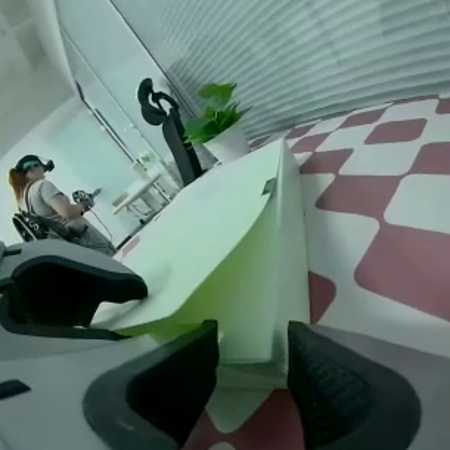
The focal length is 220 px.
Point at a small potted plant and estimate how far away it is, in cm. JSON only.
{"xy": [219, 130], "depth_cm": 52.8}
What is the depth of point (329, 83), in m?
0.445
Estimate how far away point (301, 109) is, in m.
0.555
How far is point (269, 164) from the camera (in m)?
0.262
